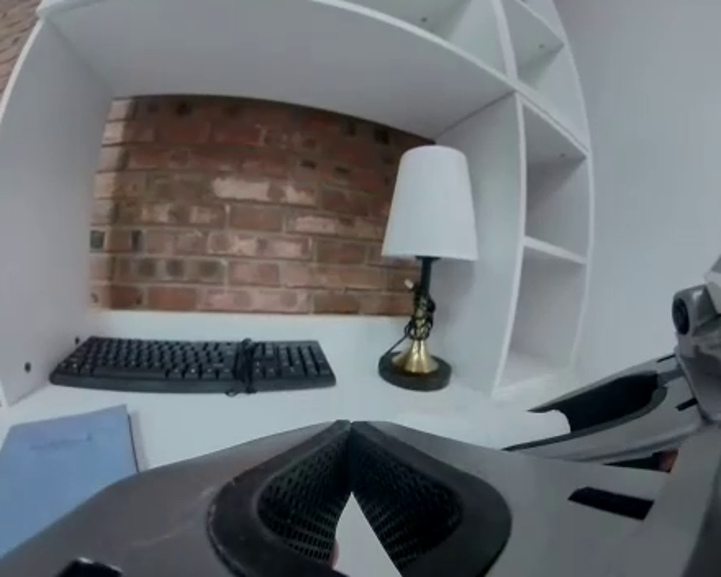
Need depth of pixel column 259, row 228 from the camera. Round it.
about 48 cm
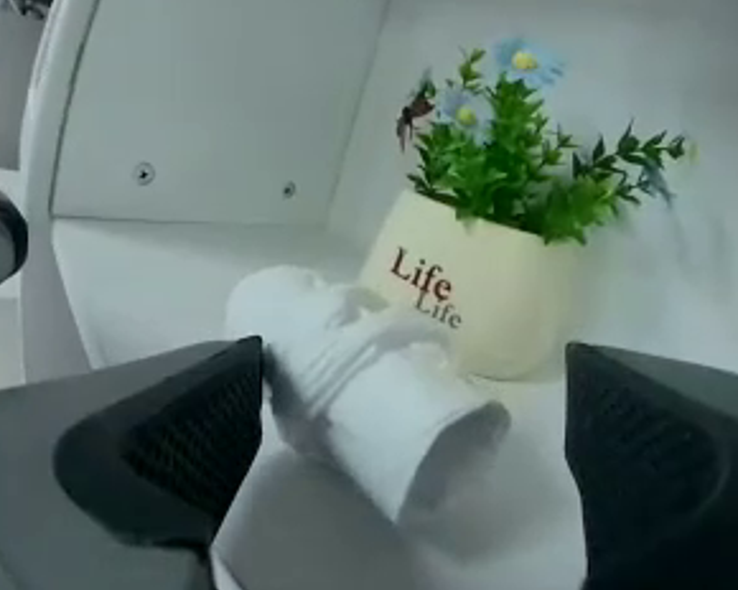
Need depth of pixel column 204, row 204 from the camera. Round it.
about 28 cm
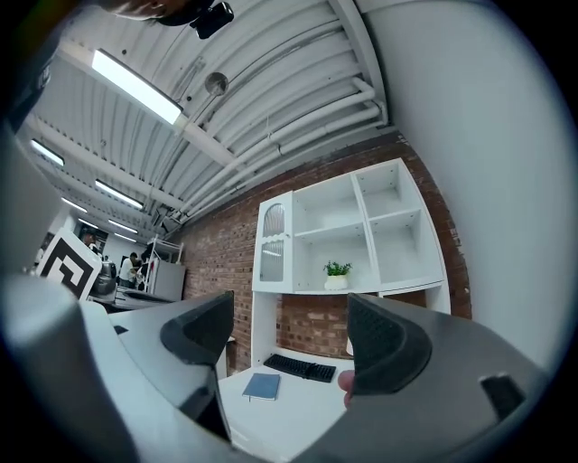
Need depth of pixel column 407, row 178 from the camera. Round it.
about 55 cm
